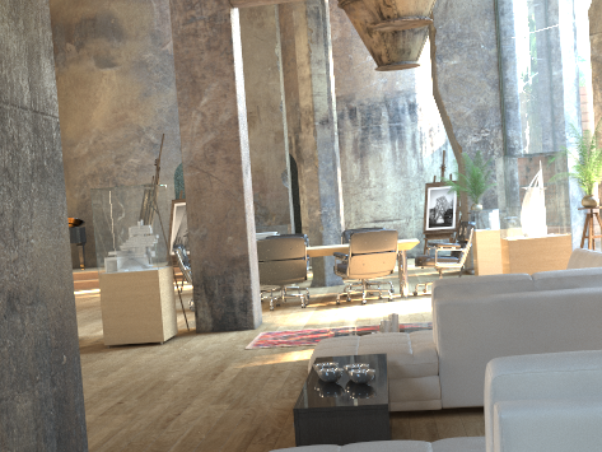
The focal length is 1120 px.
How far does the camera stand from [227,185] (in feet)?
37.6

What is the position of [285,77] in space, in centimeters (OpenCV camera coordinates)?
(-36, -331, 2533)

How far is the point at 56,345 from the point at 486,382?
7.33ft

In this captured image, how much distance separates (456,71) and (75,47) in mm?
10737

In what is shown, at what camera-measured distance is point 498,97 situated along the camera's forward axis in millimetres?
17645

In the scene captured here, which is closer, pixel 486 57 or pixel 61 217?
pixel 61 217

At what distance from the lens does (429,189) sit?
2089cm

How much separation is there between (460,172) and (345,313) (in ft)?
22.0

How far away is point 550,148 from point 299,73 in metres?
28.8

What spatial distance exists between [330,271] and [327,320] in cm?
559

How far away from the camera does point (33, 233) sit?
4.38 metres

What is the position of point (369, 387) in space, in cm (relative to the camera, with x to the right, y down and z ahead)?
(29, 69, 479)

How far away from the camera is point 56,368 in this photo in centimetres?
453

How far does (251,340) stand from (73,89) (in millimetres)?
16127

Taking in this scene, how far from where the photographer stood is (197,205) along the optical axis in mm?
11488

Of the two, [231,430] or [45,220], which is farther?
[231,430]

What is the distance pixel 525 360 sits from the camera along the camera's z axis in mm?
2871

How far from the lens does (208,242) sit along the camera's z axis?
11.5 m

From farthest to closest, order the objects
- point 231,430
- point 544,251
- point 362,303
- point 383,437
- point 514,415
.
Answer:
point 362,303
point 544,251
point 231,430
point 383,437
point 514,415

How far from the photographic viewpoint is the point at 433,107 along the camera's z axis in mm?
25207

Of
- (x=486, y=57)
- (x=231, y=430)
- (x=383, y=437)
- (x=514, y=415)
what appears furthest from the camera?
(x=486, y=57)

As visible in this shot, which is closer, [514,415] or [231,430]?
[514,415]

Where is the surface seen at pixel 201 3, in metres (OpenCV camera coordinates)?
(-1.01, -2.25, 11.46)
